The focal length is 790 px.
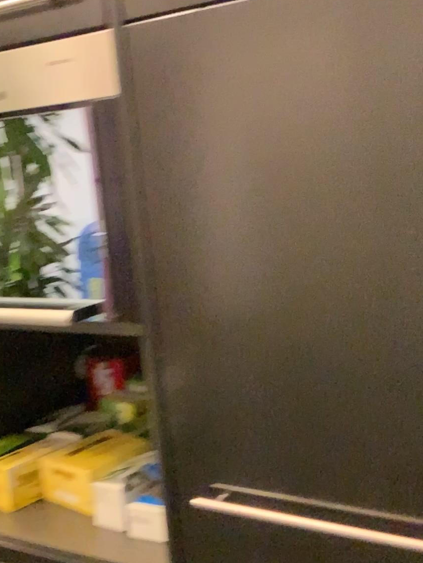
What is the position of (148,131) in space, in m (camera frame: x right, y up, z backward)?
(-0.08, 0.19, -0.98)

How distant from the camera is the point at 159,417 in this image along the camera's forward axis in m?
1.05

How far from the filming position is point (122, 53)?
0.98m

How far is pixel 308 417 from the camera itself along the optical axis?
95 cm

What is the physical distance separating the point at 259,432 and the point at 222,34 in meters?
0.48

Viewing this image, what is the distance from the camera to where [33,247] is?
3.75 ft

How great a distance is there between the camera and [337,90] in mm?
856

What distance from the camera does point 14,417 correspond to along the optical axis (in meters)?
1.56

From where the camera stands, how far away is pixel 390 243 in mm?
855

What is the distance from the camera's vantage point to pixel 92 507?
1342mm

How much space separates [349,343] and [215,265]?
0.62 ft

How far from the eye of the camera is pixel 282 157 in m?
0.90

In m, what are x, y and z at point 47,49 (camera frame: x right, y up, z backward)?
(-0.22, 0.31, -1.06)

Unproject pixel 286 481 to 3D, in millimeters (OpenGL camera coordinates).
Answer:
(94, -252, -999)

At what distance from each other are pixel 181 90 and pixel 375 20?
0.24m
